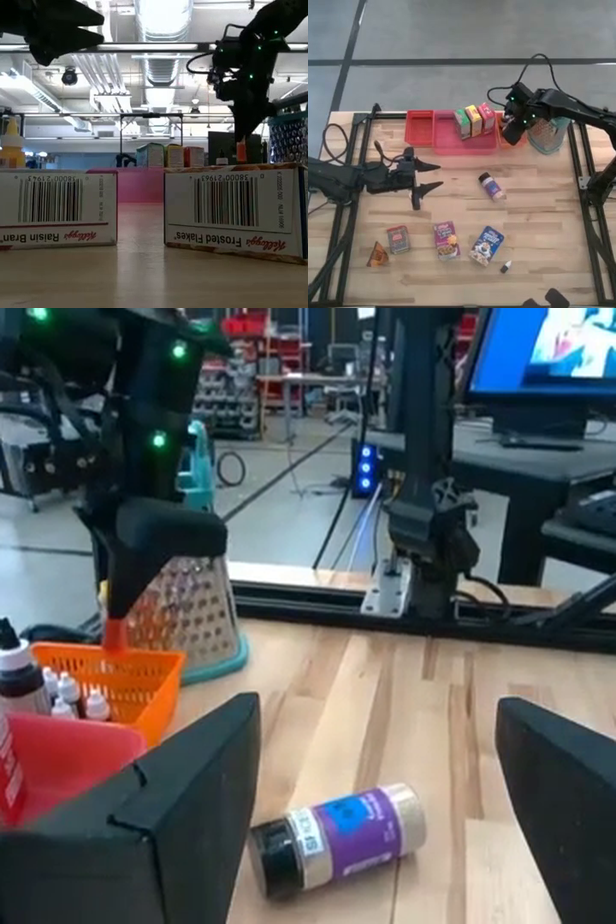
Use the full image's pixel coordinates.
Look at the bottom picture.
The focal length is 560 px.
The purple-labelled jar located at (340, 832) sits 10.2 inches from the gripper's fingertips.
